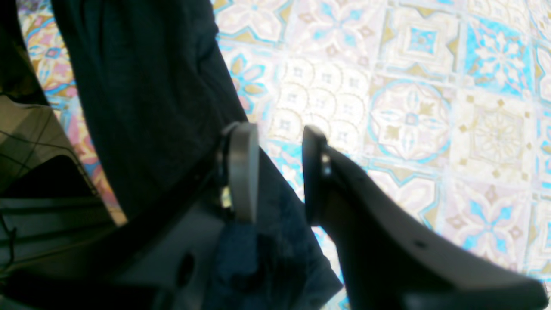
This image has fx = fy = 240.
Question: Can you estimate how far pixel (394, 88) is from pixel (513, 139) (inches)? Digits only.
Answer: 5.2

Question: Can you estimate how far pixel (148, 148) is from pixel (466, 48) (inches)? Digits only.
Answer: 12.9

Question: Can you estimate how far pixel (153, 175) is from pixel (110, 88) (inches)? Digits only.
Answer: 3.3

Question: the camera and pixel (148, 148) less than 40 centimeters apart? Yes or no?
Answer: yes

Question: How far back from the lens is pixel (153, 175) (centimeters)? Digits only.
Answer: 19.1

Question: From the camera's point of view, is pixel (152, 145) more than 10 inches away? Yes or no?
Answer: no

